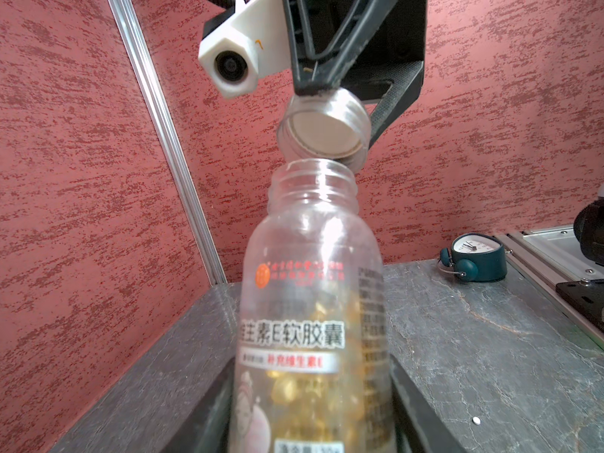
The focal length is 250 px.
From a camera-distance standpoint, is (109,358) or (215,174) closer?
(109,358)

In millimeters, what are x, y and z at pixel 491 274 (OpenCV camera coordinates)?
(331, 78, 433)

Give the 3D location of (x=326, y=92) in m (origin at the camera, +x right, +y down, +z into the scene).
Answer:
(0.010, -0.048, 0.097)

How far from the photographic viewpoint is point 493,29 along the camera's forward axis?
1.552 ft

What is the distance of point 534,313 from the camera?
1.165 feet

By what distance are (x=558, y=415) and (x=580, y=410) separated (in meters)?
0.020

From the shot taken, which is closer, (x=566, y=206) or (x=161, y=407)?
(x=161, y=407)

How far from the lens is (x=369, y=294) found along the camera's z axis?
0.253ft

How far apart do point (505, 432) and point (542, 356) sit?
0.116m

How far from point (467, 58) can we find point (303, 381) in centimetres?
64.8

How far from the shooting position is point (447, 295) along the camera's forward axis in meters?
0.441

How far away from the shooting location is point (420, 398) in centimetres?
7.1

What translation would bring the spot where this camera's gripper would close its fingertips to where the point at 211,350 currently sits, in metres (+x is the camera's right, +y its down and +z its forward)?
(-0.165, 0.160, 0.376)

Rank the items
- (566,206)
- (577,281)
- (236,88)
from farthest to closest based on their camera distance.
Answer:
1. (566,206)
2. (577,281)
3. (236,88)

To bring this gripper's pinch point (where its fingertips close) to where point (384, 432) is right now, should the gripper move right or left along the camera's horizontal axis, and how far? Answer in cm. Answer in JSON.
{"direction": "right", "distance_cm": 2.0}

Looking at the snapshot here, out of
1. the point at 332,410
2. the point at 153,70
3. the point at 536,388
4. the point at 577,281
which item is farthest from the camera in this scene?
the point at 153,70

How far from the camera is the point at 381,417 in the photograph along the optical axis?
69mm

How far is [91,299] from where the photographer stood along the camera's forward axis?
466 millimetres

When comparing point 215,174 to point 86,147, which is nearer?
point 86,147

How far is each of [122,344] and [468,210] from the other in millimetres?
776

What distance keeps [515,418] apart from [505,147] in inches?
19.18

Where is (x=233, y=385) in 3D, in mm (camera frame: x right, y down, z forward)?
(-22, 48, 83)

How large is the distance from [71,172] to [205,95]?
0.326m

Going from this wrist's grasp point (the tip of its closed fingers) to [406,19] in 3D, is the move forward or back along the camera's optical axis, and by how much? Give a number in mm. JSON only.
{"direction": "forward", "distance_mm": 36}

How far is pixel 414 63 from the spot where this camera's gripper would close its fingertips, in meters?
0.162

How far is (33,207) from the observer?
16.00 inches

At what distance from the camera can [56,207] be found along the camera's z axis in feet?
1.429
